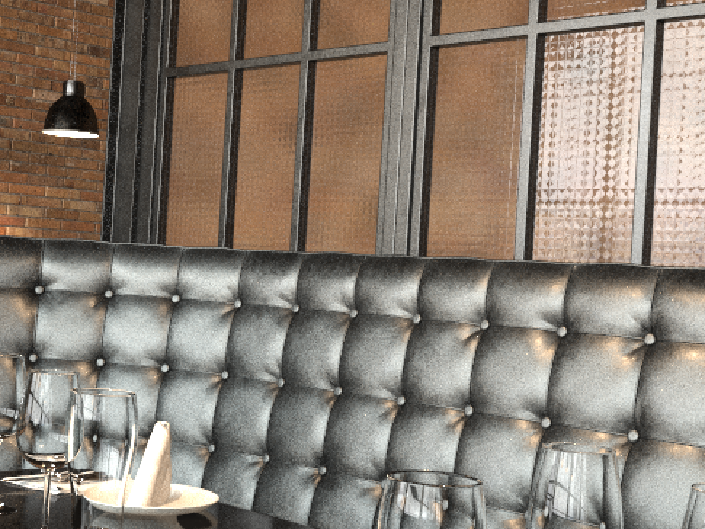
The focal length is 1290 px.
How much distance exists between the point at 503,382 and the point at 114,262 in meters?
1.16

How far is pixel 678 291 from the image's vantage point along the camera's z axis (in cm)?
232

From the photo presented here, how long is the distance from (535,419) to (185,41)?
6.68 ft

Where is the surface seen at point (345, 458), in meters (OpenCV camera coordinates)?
(-0.02, 0.41, 2.73)

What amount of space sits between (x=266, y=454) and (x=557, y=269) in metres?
0.83

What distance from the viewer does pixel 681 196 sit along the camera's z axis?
283cm

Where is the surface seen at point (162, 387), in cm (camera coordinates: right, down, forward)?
(-46, 30, 311)

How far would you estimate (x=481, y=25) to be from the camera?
10.6 ft

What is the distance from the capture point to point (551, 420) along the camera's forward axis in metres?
2.44

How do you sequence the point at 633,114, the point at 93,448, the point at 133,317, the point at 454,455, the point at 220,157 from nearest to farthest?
the point at 93,448
the point at 454,455
the point at 633,114
the point at 133,317
the point at 220,157

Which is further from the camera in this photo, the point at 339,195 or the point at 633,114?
the point at 339,195

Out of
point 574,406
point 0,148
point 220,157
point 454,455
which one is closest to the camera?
point 574,406

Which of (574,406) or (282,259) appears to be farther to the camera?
(282,259)

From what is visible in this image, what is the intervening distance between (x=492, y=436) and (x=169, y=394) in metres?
0.92

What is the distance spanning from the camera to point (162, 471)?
2127 millimetres

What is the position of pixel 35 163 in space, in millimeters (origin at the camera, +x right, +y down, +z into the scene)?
(-2138, -683, 8563)

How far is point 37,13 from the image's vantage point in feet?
27.9

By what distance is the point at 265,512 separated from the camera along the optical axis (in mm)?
2849

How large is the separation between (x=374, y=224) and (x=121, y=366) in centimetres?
78

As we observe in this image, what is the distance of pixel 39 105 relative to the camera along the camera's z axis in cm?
855

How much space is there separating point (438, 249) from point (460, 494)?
2.07 metres

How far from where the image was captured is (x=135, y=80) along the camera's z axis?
417 centimetres

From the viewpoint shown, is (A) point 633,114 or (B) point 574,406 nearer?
(B) point 574,406
